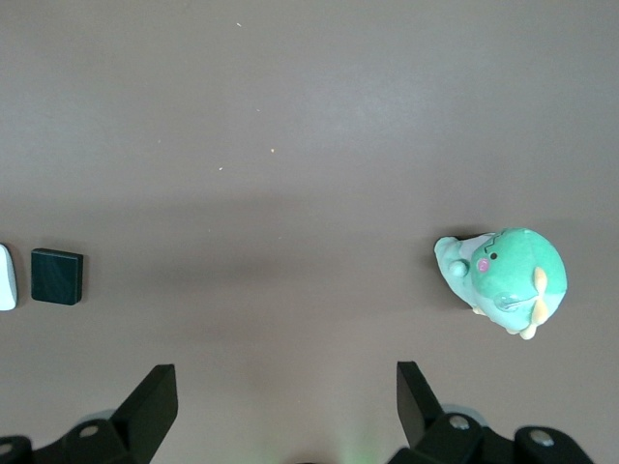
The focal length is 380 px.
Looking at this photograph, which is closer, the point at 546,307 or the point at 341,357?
the point at 546,307

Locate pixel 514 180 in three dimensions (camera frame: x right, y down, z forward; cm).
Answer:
(30.8, -8.1, 56.6)

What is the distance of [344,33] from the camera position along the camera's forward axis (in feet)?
1.710

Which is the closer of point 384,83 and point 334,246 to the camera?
point 384,83

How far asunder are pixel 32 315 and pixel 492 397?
80.2 centimetres

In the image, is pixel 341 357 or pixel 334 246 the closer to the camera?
pixel 334 246

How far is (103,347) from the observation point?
0.635 meters

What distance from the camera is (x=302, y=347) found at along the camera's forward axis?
0.631 metres

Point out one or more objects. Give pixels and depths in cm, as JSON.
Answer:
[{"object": "phone", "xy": [56, 275], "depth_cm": 59.1}, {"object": "mouse", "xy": [7, 277], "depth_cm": 59.3}]

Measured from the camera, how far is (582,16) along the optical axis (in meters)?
0.514

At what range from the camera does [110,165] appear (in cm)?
56.6

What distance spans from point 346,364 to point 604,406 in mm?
463

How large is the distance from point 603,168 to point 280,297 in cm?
53.5

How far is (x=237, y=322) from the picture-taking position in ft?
2.040

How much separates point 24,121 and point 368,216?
1.755ft

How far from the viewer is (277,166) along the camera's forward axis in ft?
1.850

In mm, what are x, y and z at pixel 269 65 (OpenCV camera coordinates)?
(-61, -240, 532)

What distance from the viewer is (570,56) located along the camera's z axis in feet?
1.725
